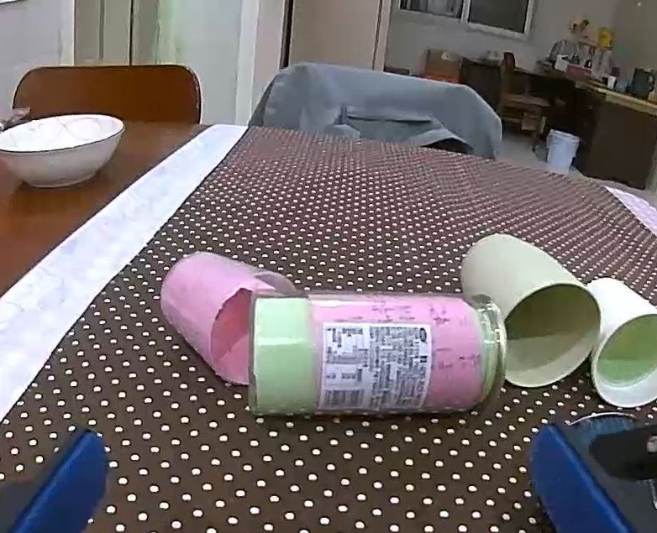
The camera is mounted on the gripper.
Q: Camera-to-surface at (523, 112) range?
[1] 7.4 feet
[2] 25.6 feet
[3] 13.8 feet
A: 3
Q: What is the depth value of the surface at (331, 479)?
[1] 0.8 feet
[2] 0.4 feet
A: 1
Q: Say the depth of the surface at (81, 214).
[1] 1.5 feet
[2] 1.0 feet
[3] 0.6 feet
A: 1
